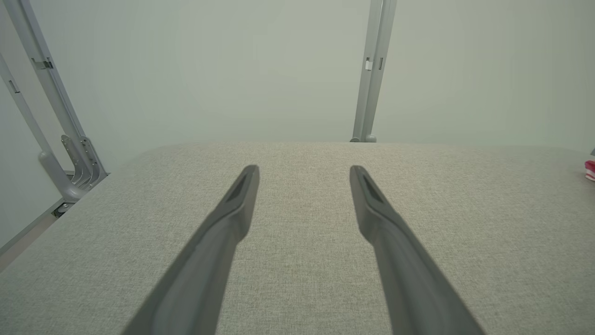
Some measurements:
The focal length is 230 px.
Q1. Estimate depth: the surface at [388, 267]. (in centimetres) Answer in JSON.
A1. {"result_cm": 6.8}

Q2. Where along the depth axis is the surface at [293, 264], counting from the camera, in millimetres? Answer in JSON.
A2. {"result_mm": 237}

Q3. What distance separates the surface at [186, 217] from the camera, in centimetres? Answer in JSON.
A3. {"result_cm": 29.1}

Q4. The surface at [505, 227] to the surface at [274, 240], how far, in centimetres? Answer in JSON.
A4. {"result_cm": 28.7}

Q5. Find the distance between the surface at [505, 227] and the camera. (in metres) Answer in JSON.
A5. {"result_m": 0.275}

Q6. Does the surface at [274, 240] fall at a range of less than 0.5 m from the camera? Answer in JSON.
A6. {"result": true}

